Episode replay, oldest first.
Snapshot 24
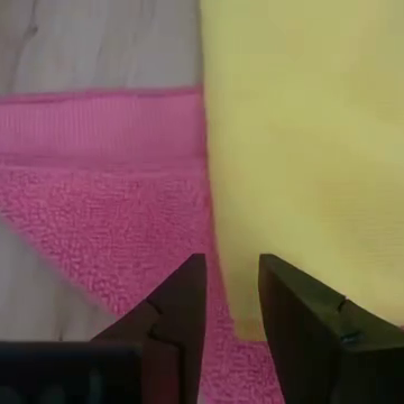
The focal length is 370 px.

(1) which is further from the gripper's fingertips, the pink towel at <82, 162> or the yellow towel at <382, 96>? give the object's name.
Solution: the yellow towel
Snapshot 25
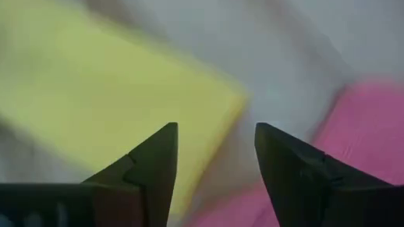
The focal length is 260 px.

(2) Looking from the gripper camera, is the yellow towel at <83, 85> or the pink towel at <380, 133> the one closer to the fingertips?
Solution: the pink towel
